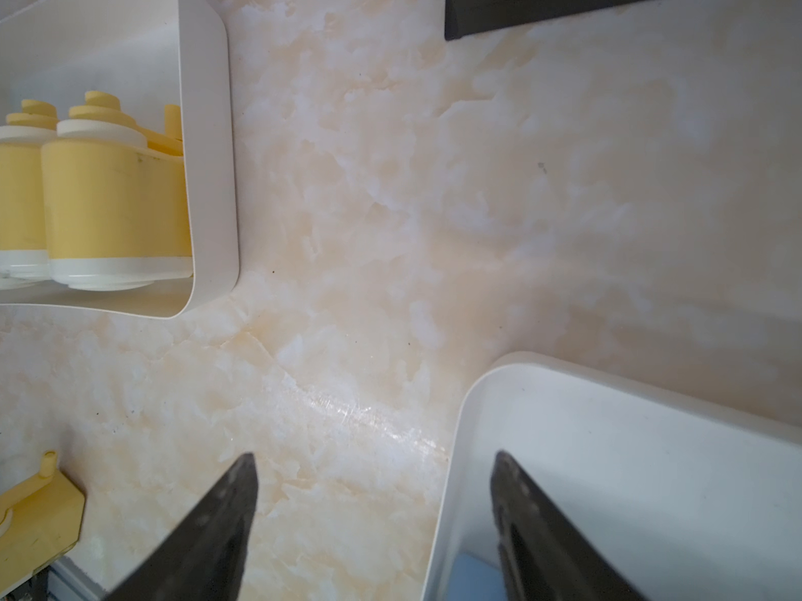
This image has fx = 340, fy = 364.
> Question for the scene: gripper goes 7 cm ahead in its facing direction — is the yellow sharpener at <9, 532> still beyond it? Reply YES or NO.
YES
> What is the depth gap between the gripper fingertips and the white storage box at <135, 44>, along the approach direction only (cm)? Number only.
22.7
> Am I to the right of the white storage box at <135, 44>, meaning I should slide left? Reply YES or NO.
YES
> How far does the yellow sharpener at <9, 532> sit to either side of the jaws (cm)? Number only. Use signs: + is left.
28.1
